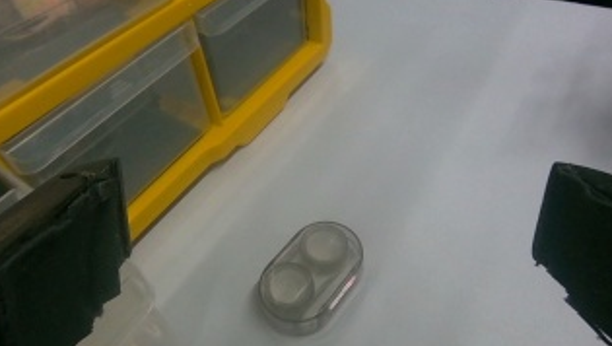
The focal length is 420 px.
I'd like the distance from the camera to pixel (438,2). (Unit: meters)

The depth is 0.426 m.

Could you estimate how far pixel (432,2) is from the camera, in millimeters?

The camera is 427 mm from pixel (432,2).

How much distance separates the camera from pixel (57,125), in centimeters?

Around 18.4 cm.

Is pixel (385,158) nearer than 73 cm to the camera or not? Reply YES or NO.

YES

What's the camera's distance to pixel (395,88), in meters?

Estimated at 0.343 m.

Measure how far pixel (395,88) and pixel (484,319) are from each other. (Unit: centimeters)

Roughly 19.1 cm.

